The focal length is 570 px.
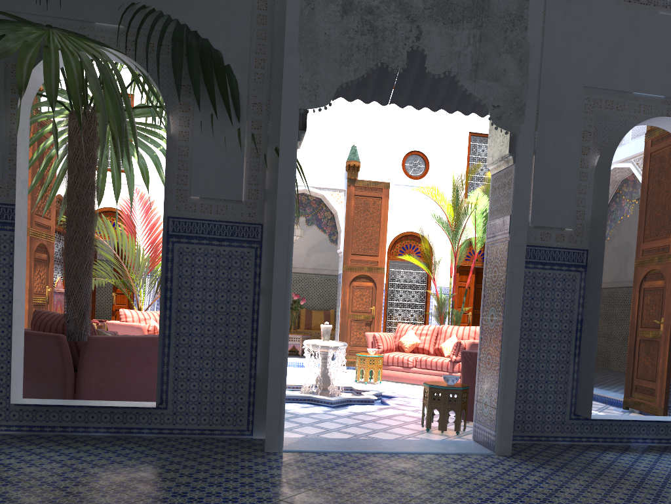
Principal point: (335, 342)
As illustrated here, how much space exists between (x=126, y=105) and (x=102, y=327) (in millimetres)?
4387

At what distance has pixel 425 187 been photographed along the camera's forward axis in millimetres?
7068

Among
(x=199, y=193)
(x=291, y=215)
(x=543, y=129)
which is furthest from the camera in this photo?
(x=543, y=129)

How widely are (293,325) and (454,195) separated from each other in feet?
9.81

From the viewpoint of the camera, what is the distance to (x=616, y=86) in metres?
3.19

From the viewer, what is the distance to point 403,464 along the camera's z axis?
263 cm

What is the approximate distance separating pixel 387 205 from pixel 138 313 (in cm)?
355

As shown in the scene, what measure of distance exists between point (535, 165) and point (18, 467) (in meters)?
2.90

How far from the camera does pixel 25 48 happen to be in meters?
2.27

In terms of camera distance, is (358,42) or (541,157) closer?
(358,42)

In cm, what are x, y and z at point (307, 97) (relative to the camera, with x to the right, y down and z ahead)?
(-13, -113, 265)

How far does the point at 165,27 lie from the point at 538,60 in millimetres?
1814

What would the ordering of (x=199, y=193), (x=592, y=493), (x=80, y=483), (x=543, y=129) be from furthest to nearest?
(x=543, y=129)
(x=199, y=193)
(x=592, y=493)
(x=80, y=483)

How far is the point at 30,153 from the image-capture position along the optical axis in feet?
17.6

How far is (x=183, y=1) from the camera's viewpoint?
280 cm

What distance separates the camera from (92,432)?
2860mm

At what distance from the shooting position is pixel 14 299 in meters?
2.64

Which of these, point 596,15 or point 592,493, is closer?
point 592,493

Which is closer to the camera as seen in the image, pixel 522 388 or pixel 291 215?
pixel 291 215

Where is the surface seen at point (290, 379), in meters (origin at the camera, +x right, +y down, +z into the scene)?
(-0.50, 0.41, 6.34)

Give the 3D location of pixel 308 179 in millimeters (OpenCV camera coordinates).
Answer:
(-356, -2136, 7518)

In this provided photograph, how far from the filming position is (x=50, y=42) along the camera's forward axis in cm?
242

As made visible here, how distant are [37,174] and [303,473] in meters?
2.85
